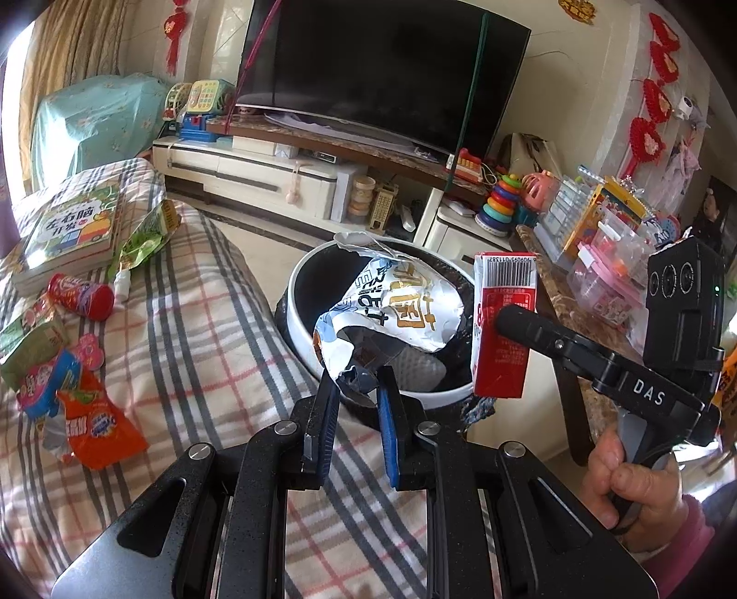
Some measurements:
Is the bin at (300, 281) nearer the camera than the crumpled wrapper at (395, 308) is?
No
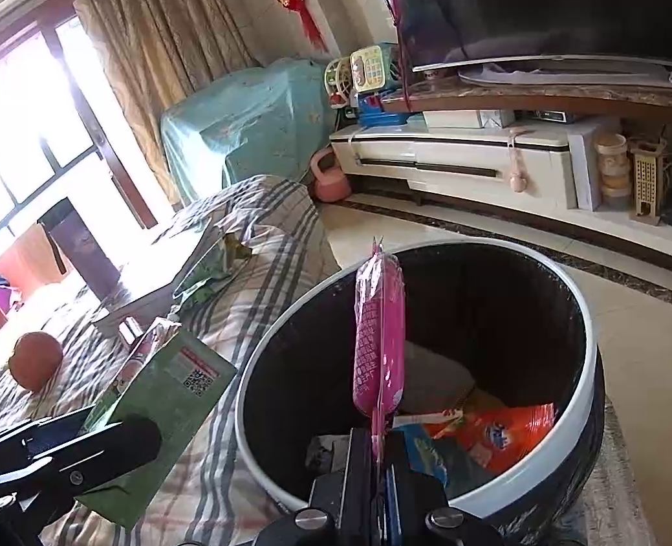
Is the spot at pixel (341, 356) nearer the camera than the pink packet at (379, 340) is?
No
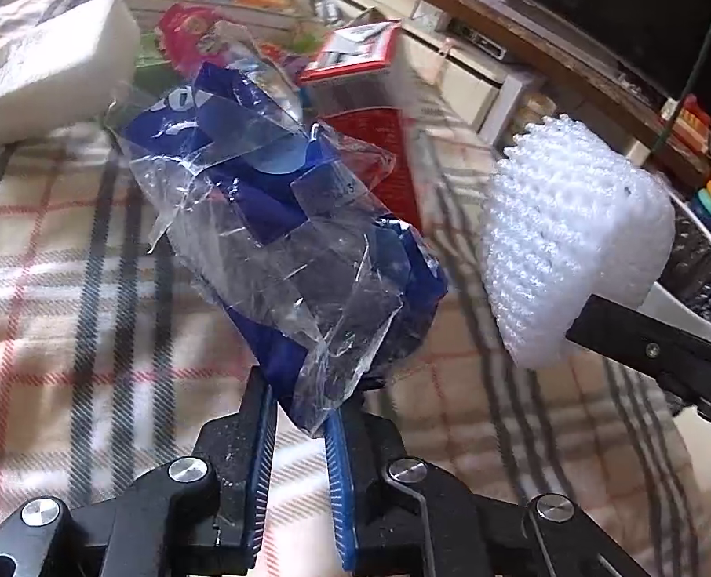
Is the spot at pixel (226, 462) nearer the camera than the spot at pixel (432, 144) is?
Yes
